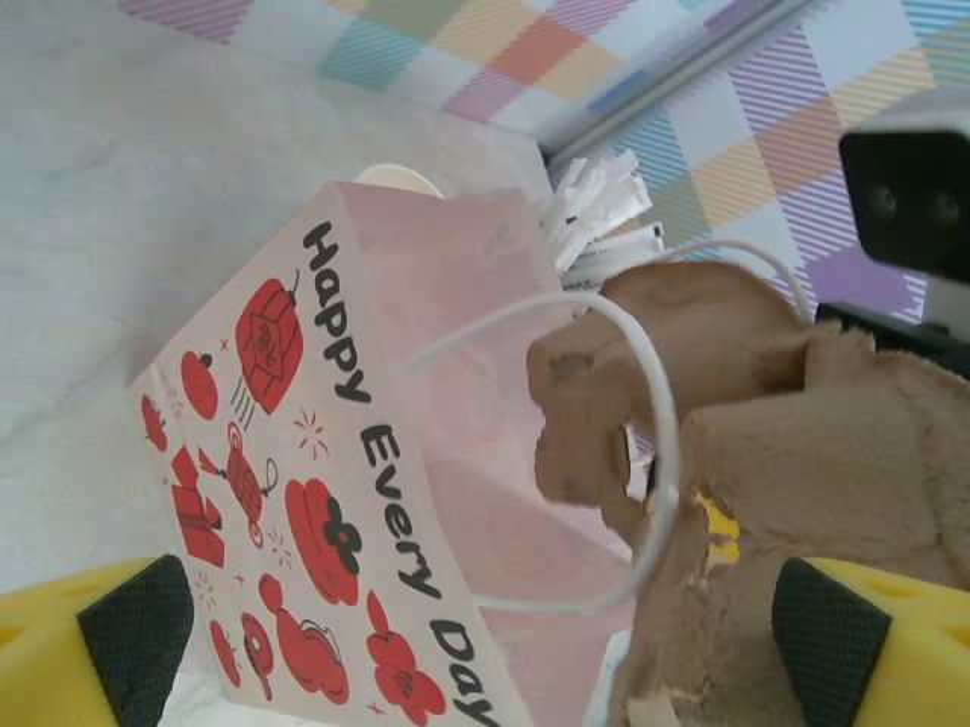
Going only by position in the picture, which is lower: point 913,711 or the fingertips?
Point 913,711
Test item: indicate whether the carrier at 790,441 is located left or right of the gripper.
Right
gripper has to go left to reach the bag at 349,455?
Yep
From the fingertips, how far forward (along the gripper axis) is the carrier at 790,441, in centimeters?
Approx. 3.6 centimeters
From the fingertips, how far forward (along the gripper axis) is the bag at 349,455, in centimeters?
Approx. 11.7 centimeters
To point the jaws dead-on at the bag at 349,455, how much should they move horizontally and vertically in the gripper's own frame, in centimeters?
Left: 4.8 centimeters, down: 5.5 centimeters
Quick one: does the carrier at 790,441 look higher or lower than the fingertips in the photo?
Higher
